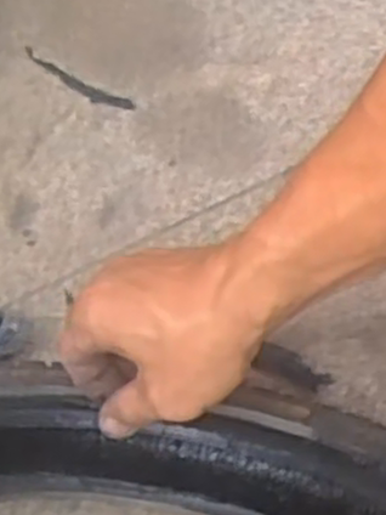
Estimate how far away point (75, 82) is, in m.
0.636
